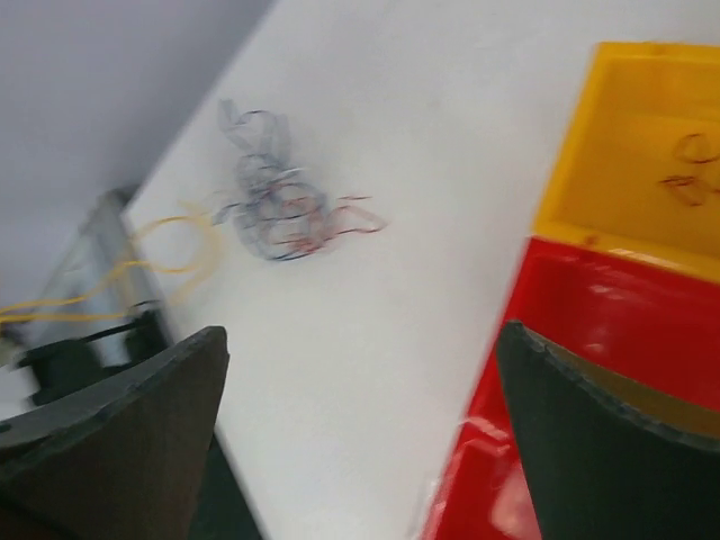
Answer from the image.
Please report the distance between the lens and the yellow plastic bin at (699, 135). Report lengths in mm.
Judging by eye, the yellow plastic bin at (699, 135) is 309 mm from the camera.
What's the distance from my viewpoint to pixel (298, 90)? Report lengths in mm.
The camera is separated from pixel (298, 90) by 521 mm.
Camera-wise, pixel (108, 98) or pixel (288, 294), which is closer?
Comparing pixel (108, 98) with pixel (288, 294), the nearer to the camera is pixel (288, 294).
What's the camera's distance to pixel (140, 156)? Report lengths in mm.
The estimated depth of pixel (140, 156) from the camera is 695 mm.
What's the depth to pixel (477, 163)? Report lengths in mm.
Measured from the camera, pixel (477, 163) is 398 mm away.
